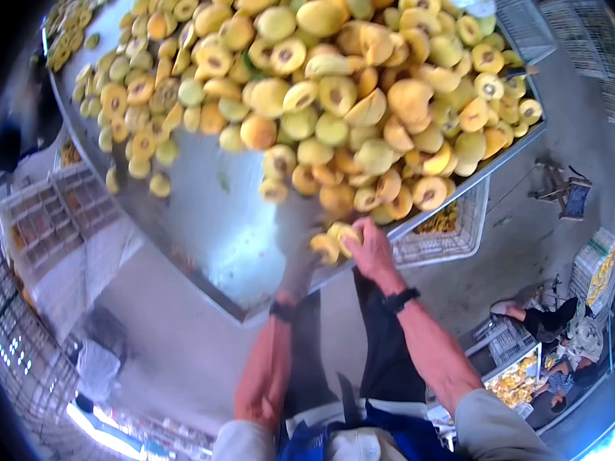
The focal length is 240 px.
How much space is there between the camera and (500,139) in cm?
33.3

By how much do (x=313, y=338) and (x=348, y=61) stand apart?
0.765m

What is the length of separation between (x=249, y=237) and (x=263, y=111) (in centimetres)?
32.7

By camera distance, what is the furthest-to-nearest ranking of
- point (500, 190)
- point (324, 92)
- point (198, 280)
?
point (500, 190), point (198, 280), point (324, 92)

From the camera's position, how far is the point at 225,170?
1.705 ft

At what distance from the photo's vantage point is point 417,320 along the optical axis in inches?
13.54

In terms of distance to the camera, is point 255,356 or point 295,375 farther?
point 295,375

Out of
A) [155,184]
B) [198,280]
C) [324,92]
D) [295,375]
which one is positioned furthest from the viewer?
[198,280]

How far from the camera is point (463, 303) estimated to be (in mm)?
1161

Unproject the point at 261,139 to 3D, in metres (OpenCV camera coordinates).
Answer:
(-0.089, -0.174, 0.422)

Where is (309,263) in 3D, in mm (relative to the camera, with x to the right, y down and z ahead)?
(4, 63, 454)

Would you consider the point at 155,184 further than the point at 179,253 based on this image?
No

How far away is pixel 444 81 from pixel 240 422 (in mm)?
593

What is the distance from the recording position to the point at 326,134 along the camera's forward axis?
38.6cm

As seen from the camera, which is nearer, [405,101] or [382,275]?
[405,101]

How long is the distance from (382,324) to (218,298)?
494 millimetres

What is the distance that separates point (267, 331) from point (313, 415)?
0.247 meters

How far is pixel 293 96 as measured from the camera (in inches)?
13.31

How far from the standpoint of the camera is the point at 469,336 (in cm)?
128.5

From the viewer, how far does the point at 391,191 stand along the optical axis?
420 millimetres

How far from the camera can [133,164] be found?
47.1 centimetres

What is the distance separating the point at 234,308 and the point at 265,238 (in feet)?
0.882

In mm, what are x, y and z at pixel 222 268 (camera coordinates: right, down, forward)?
(-248, 108, 651)
